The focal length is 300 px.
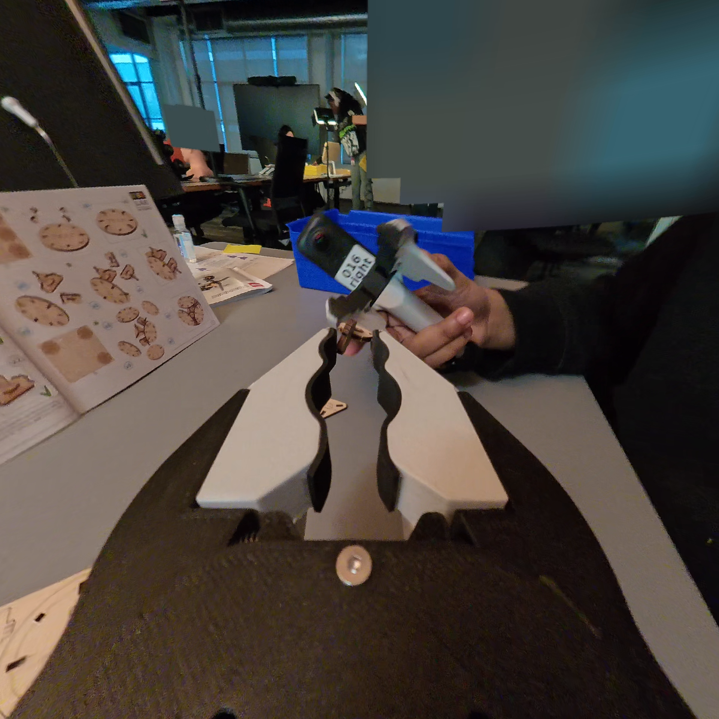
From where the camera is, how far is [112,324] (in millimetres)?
282

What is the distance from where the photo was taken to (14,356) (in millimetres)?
222

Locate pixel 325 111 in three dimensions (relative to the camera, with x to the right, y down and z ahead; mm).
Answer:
(-379, -2807, 3408)

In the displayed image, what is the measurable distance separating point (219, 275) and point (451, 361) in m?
0.426

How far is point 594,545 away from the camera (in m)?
0.057

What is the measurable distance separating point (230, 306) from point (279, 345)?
139mm

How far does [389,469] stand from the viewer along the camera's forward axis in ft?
0.247

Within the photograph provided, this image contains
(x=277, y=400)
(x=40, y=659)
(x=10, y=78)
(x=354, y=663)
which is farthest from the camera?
(x=10, y=78)

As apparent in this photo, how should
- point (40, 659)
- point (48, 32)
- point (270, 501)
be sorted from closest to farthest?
point (270, 501) → point (40, 659) → point (48, 32)

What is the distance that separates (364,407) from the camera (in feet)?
0.925

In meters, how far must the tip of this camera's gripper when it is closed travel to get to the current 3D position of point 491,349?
0.215

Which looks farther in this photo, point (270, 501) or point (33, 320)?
point (33, 320)

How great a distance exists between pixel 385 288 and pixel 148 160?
13.15 inches

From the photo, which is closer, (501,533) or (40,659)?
(501,533)

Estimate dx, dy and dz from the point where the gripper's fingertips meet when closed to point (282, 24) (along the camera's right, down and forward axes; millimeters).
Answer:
(-1269, -5483, 4798)

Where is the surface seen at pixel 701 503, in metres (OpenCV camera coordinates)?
(0.216, 0.091, 0.191)

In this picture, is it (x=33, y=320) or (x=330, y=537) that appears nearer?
(x=330, y=537)

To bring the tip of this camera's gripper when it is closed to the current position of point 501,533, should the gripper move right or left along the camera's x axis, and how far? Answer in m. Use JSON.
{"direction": "right", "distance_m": 0.028}

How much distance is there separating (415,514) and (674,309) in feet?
0.929

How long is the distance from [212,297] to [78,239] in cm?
18.9

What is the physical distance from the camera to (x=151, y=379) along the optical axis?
0.984 feet

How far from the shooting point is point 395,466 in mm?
71

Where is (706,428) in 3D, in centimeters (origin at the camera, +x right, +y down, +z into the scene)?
(22.4, 4.4, 19.5)

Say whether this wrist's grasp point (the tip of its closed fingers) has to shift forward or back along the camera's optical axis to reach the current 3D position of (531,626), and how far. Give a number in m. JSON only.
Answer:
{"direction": "back", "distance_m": 0.109}

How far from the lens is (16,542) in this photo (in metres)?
0.172

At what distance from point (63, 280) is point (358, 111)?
442.8cm

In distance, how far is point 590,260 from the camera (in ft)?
11.426
